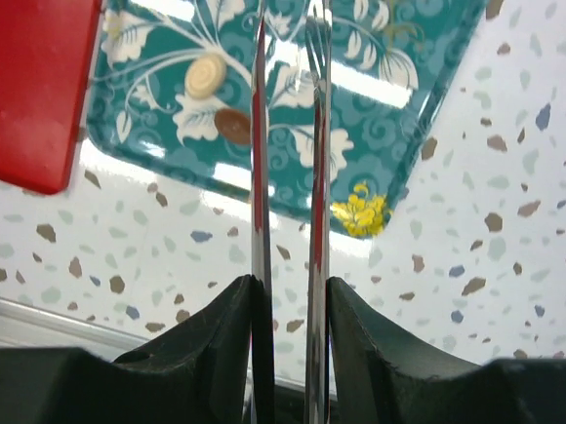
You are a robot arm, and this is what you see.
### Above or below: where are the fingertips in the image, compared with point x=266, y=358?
above

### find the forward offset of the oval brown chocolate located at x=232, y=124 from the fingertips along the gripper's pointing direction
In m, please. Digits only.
0.183

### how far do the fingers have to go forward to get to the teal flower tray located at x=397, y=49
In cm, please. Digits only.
23.3

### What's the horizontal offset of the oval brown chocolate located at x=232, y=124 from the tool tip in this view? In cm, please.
left 4.7

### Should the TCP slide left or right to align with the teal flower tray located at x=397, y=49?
right

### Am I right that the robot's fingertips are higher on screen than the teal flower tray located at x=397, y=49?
no

